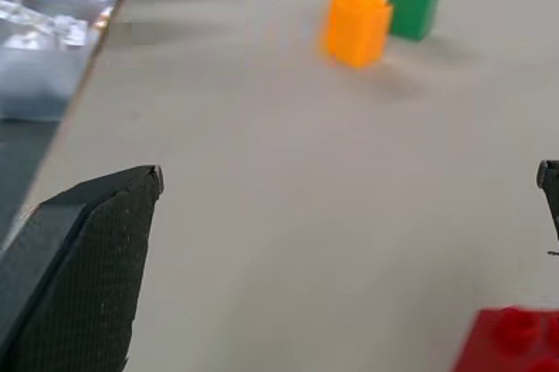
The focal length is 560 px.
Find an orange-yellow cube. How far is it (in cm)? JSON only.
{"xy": [356, 29], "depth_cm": 34.8}
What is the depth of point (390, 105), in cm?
32.3
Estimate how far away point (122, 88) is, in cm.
29.4
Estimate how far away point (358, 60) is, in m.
0.357
